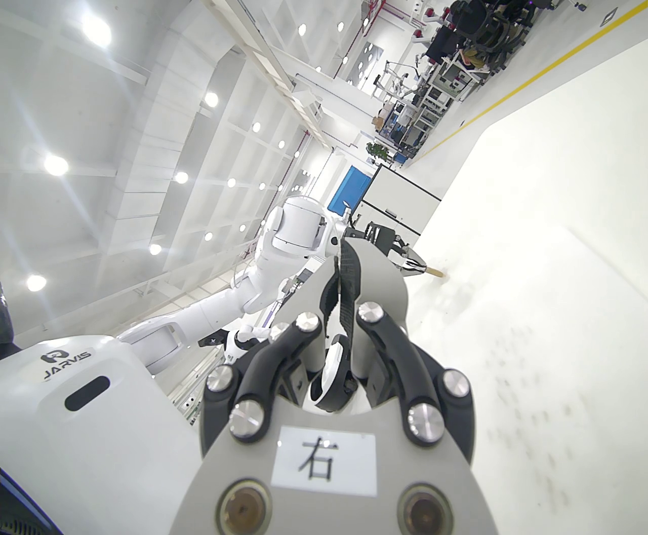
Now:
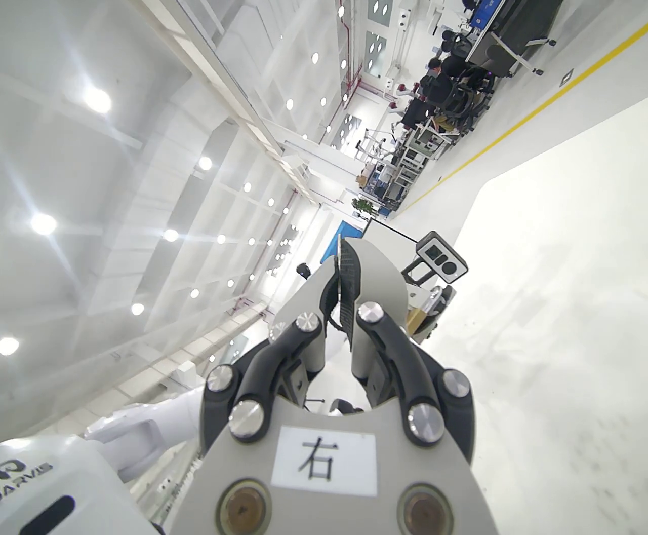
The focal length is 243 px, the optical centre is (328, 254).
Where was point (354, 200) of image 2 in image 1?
[369, 145]
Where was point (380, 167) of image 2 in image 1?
[400, 107]
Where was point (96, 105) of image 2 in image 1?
[96, 36]
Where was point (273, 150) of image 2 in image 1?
[283, 84]
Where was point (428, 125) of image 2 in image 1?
[456, 60]
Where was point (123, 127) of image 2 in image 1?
[125, 60]
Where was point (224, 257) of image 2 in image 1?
[234, 201]
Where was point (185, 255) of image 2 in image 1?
[197, 198]
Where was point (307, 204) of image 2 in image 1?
[319, 148]
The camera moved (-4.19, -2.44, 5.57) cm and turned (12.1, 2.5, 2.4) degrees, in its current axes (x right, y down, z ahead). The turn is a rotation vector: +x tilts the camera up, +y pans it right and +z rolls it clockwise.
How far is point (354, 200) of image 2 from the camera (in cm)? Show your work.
In image 1: (369, 145)
Lens distortion: small
Without the rotation = (369, 145) rotated by (-12.1, -2.5, -2.4) degrees = (353, 201)
Disparity in x = 353 − 354 = -1 px, too small to triangulate
Depth by eye ≈ 738.7 cm
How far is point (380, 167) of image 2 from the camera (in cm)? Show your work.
In image 1: (400, 107)
Lens distortion: small
Without the rotation = (400, 107) rotated by (-12.1, -2.5, -2.4) degrees = (378, 169)
Disparity in x = 378 − 380 = -2 px, too small to triangulate
Depth by eye ≈ 705.8 cm
